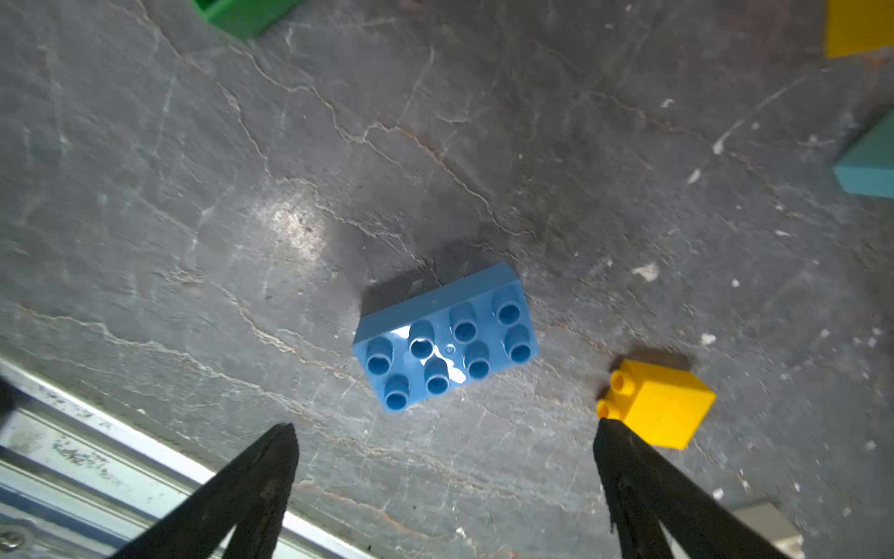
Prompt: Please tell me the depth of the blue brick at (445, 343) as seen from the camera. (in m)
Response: 0.113 meters

